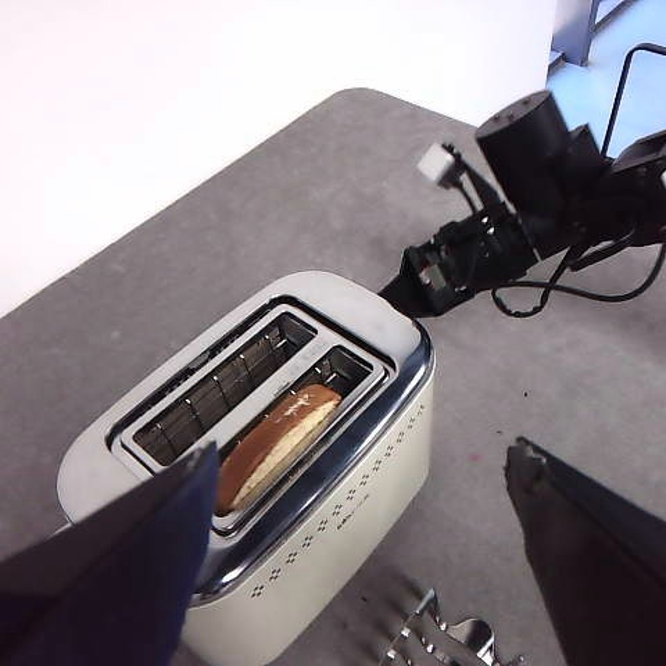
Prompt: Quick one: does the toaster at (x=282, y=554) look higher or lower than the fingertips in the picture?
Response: Lower

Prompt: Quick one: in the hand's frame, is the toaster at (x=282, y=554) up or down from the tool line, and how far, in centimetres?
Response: 18.0 cm down

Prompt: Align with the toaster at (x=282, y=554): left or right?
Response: Left

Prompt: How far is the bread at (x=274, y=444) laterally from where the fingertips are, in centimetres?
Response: 5.7 cm to the left

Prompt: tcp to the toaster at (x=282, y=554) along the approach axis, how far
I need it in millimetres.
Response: Approximately 188 mm

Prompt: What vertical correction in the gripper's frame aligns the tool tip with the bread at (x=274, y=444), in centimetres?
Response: 12.9 cm down

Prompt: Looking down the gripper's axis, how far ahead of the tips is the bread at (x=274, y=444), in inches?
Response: Approximately 8.9 in

